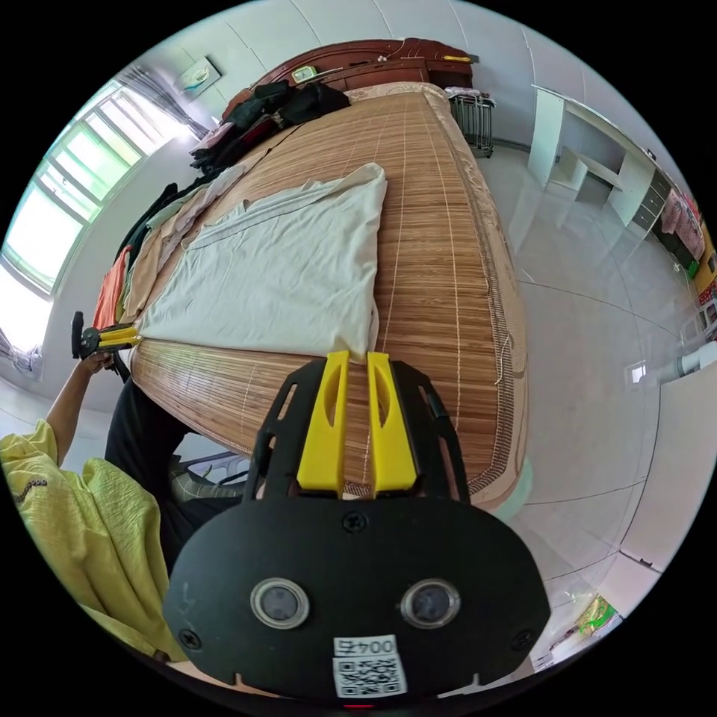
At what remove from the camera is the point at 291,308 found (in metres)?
0.231

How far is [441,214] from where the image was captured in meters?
0.233

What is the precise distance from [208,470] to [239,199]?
807mm

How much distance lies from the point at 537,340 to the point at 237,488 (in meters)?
1.067

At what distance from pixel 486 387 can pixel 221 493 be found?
46.1 centimetres

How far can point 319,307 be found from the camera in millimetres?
222

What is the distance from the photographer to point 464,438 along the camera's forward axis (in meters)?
0.144

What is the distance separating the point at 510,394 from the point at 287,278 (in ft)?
0.930

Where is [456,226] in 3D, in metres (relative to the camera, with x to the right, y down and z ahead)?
(0.126, -0.179, 0.220)

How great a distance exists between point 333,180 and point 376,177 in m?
0.103

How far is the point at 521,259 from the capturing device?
752 mm

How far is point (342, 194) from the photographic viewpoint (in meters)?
0.285

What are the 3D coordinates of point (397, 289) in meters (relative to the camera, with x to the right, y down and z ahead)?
(0.041, -0.081, 0.215)

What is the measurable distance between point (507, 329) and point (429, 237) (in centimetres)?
15.0

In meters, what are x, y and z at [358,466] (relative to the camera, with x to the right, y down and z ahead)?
(-0.001, 0.085, 0.161)

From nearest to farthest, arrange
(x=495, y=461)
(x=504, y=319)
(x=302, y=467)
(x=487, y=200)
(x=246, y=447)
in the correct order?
(x=302, y=467)
(x=495, y=461)
(x=504, y=319)
(x=246, y=447)
(x=487, y=200)

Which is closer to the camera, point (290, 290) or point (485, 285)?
point (485, 285)

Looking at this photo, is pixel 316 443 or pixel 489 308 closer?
pixel 316 443

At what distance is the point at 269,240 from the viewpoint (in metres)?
0.305

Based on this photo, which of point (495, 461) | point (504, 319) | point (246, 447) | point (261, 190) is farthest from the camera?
point (261, 190)

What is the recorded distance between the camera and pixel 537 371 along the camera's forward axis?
0.632m

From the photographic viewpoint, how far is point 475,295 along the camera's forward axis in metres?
0.187

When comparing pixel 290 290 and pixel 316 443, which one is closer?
pixel 316 443
